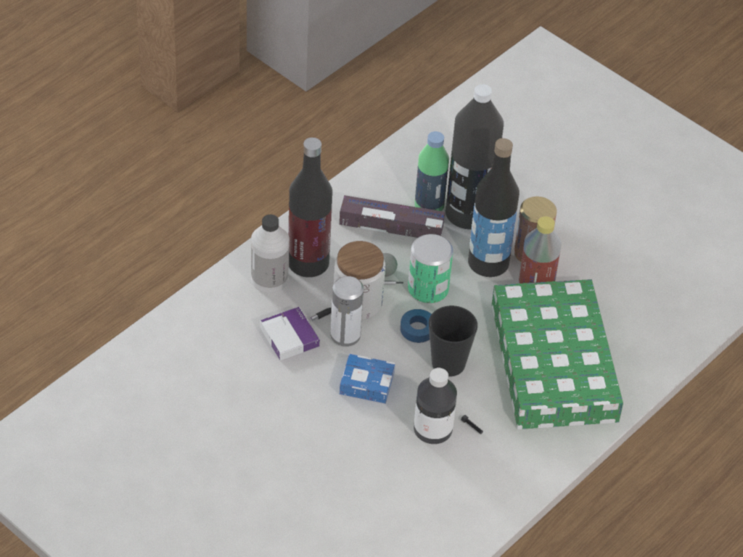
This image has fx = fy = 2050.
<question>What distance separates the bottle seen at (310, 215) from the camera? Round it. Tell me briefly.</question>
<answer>3.6 m or so.</answer>
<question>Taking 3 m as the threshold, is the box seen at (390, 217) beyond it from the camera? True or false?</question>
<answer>true</answer>
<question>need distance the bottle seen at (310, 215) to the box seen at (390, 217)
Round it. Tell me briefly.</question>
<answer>Close to 0.2 m.</answer>
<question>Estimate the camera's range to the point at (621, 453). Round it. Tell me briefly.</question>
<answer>The point at (621, 453) sits about 4.5 m away.</answer>
